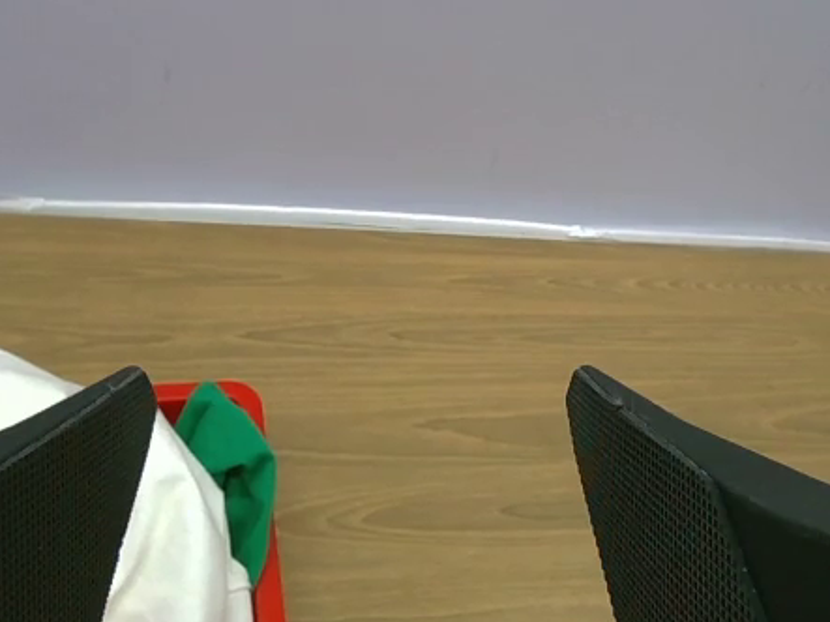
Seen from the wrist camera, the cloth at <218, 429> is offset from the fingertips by 8 centimetres to the left.
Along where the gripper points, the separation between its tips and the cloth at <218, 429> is 10 centimetres.
